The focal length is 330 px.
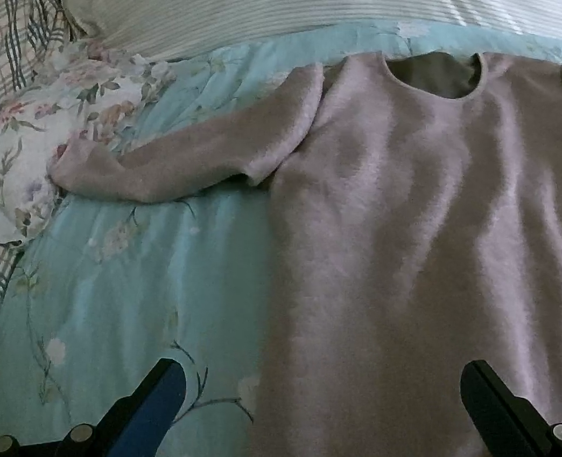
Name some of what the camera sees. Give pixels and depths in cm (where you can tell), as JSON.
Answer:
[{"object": "floral cloth", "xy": [34, 141]}, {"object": "light blue floral bedspread", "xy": [114, 292], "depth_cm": 29.3}]

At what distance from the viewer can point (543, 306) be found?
0.177 metres

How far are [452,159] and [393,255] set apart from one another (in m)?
0.128

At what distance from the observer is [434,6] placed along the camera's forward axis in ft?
1.513

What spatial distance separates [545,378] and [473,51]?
0.498m

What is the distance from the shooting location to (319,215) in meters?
0.272

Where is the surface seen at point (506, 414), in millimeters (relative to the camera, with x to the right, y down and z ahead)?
(60, 49, 63)

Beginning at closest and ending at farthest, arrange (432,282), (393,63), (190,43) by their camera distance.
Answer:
1. (432,282)
2. (393,63)
3. (190,43)

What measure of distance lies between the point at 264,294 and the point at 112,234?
217 mm

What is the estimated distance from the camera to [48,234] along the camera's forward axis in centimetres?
39.7

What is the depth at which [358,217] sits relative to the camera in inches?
10.36

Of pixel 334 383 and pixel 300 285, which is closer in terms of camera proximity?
pixel 334 383

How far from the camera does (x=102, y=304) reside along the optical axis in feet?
0.945

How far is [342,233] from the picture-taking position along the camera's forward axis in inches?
10.08

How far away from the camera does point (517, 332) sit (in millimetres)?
171

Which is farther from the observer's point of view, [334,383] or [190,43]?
[190,43]

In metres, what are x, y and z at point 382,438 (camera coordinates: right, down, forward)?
(0.056, 0.121, 0.158)

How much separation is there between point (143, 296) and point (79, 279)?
109 millimetres
